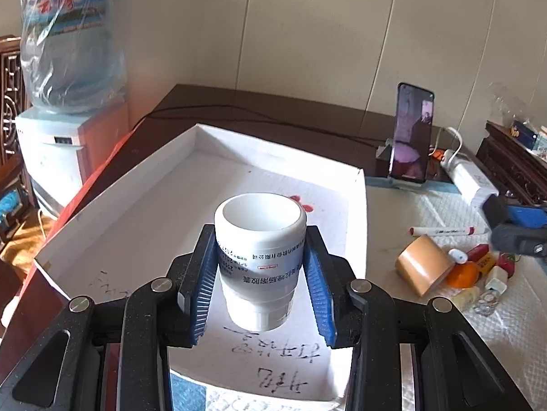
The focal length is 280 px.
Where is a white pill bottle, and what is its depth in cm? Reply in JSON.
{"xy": [260, 257], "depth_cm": 9.1}
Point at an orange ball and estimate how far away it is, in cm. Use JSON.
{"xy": [461, 275], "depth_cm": 22.2}
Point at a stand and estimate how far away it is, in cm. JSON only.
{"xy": [407, 182], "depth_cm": 40.4}
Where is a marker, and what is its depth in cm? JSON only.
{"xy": [443, 232], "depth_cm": 31.5}
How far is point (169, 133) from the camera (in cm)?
45.4
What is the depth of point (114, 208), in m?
0.259
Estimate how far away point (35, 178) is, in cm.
60.6
